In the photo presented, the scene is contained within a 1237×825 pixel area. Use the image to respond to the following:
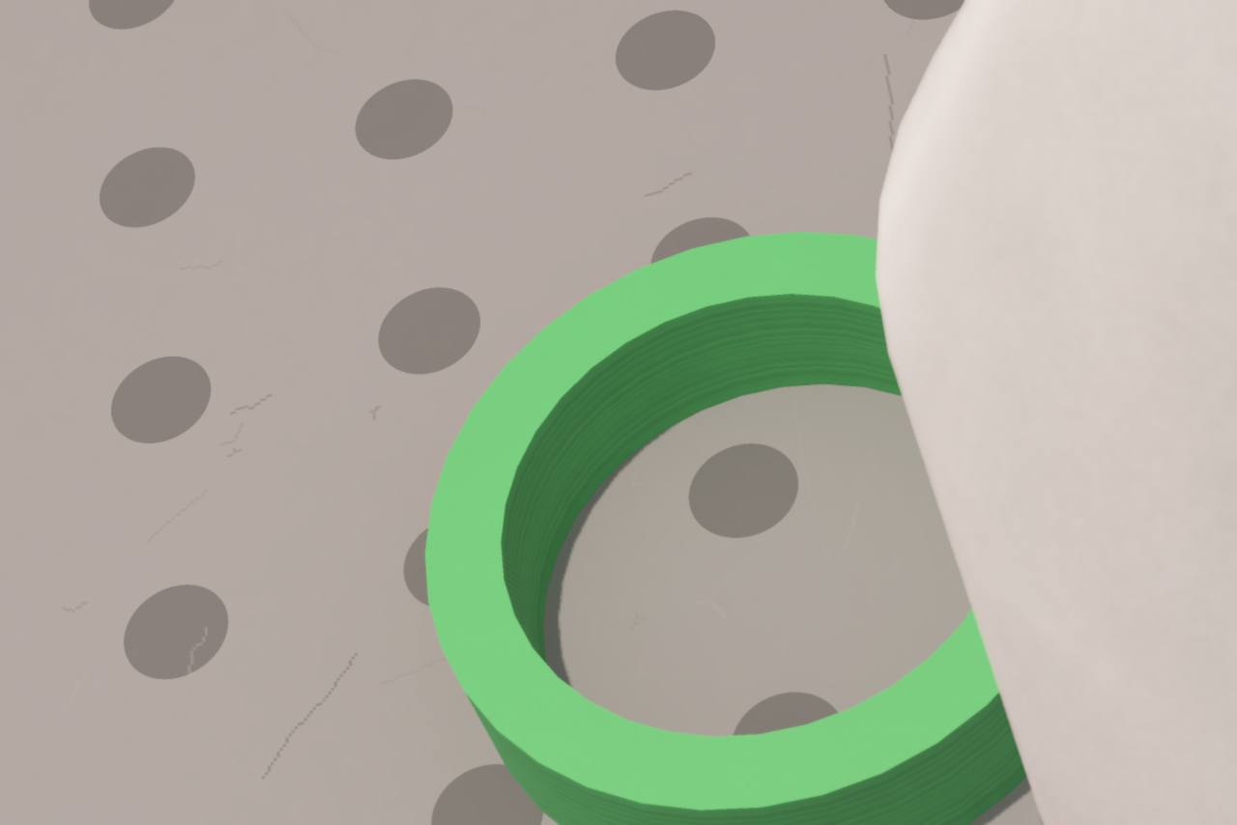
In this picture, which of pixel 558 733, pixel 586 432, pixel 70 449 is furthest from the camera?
pixel 70 449

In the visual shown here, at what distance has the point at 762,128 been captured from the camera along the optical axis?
0.621 m

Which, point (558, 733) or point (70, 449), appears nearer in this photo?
point (558, 733)

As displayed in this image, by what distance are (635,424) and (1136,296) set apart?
32.0cm

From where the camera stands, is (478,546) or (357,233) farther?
(357,233)

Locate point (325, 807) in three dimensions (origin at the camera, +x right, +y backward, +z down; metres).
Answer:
(-0.044, -0.567, 0.059)

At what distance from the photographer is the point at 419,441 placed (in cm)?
60.2

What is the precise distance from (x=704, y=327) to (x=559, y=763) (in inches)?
3.10

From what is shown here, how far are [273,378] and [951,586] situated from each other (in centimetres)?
12.3

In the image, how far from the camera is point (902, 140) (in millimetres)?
307

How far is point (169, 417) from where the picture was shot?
61.7 cm

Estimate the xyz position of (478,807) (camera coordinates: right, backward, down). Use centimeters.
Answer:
(-2.1, -56.1, 5.8)

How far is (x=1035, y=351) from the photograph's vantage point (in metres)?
0.278

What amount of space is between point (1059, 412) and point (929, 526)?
0.293 m

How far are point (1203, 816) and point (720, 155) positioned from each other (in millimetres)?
328

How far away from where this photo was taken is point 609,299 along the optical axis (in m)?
0.578

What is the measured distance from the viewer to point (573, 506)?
22.99 inches

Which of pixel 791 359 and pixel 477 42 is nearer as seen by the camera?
pixel 791 359

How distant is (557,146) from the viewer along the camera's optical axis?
630mm

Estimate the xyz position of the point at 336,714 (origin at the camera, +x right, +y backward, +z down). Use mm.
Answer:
(-43, -576, 46)

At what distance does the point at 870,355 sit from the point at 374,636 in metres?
0.087

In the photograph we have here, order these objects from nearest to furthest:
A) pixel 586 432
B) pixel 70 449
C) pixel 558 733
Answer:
pixel 558 733, pixel 586 432, pixel 70 449

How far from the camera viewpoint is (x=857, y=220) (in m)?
0.605
